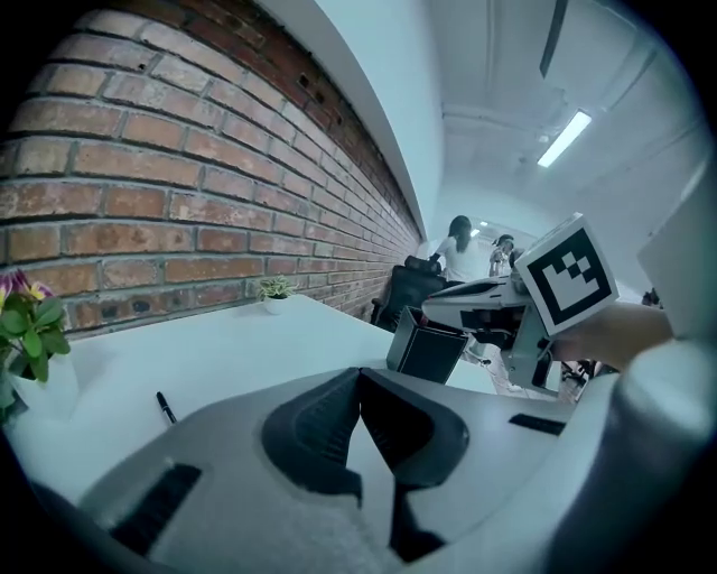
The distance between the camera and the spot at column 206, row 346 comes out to 211 millimeters.
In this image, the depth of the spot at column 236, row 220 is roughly 308 millimeters.
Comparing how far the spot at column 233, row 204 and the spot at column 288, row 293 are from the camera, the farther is the spot at column 288, row 293.
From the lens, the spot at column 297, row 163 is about 388 millimeters away.
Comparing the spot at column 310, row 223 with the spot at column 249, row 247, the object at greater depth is the spot at column 310, row 223.
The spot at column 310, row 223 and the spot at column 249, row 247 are 223 millimeters apart.
